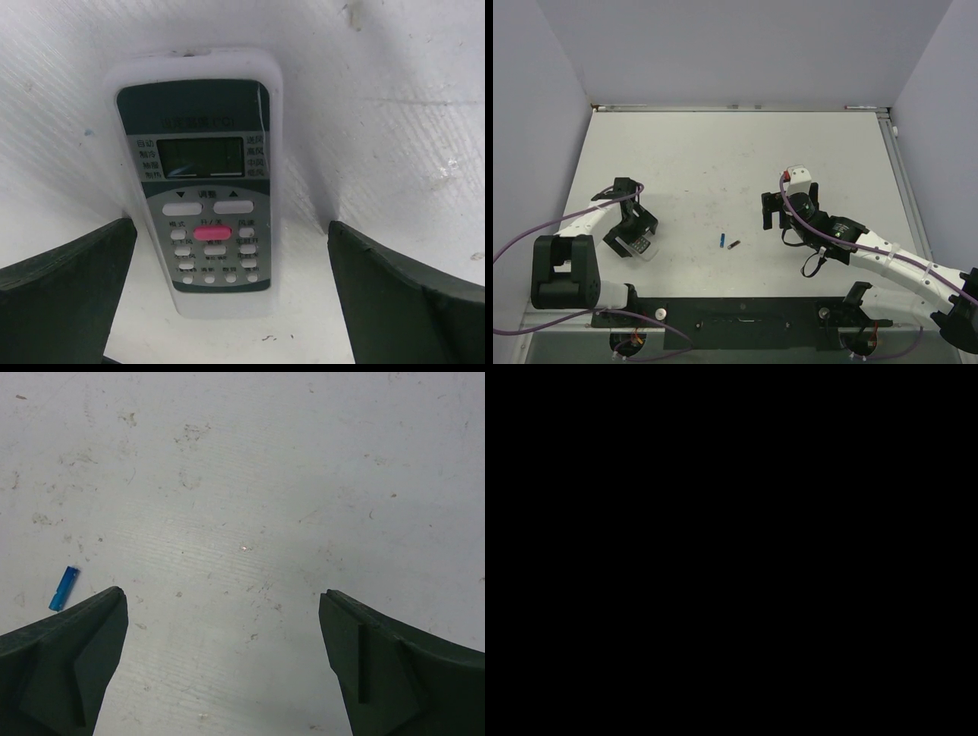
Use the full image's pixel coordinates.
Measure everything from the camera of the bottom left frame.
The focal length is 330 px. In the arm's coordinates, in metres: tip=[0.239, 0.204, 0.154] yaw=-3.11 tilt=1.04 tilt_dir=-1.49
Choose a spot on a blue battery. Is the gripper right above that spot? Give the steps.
Blue battery: at (64, 588)
Spot straight below the gripper: (238, 601)
Error right in the picture ≈ -0.161 m
Error up in the picture ≈ 0.011 m
Picture right, in the arm's axes = (cos(yaw), sin(yaw)) = (cos(-3.11), sin(-3.11)) = (-1.000, -0.032)
Picture up, in the arm's axes = (-sin(yaw), cos(yaw)) = (0.032, -1.000)
Move = error right × picture right + error up × picture up = -0.161 × (-1.000, -0.032) + 0.011 × (0.032, -1.000) = (0.161, -0.006) m
New position = tip + move = (0.239, 0.204) + (0.161, -0.006) = (0.400, 0.198) m
Distance to move = √(0.161² + (-0.006)²) = 0.161 m
Lined up (within 0.02 m)? 0.161 ≥ 0.02, so no
